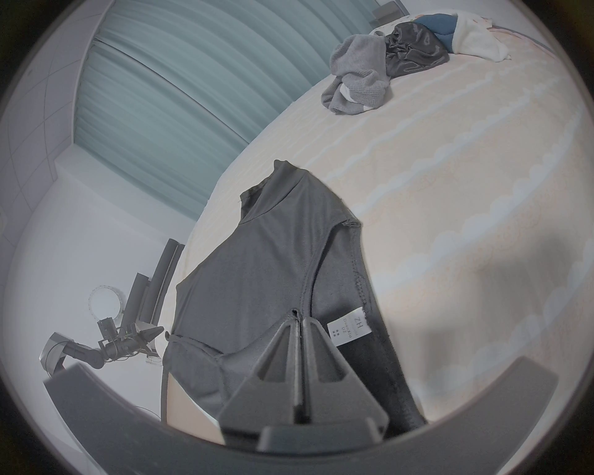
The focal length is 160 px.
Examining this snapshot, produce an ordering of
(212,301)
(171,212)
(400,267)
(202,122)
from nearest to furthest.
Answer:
(400,267) → (212,301) → (202,122) → (171,212)

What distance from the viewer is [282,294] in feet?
0.547

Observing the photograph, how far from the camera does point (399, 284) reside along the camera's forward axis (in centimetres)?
10.0

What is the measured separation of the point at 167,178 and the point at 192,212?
2.194ft

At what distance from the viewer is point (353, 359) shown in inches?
3.60

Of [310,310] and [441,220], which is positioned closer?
[441,220]

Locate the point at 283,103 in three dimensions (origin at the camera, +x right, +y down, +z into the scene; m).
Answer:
(-0.109, -1.127, 1.094)

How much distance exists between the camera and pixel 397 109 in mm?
174

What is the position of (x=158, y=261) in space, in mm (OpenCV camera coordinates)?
(-1931, 327, 1787)

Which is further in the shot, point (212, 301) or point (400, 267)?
point (212, 301)

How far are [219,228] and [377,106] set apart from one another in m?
0.507

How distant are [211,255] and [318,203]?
336 mm

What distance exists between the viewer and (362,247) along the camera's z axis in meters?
0.134

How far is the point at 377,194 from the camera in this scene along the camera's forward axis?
145 mm

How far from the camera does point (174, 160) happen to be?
151.0 centimetres

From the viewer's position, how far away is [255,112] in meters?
1.154

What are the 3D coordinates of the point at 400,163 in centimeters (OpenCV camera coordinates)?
(10.8, -7.7, 14.0)

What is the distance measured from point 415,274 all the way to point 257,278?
18.0 cm

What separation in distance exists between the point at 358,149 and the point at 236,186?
1.738 ft

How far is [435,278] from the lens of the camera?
0.084m

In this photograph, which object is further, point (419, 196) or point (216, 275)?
point (216, 275)

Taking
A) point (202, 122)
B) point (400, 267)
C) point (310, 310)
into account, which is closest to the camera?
point (400, 267)

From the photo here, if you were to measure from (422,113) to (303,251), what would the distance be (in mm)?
238
